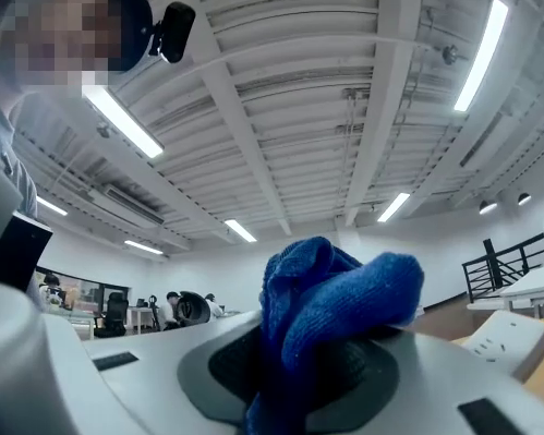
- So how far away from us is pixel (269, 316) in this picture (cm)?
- Pixel (269, 316) sits about 7.8 cm away.
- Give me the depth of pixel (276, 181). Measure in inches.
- Around 109.3 in.
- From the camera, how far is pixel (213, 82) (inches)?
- Looks like 46.0 in.
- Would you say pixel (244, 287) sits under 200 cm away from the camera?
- no
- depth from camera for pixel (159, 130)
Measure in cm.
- Roughly 180.0 cm.
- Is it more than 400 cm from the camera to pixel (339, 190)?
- no
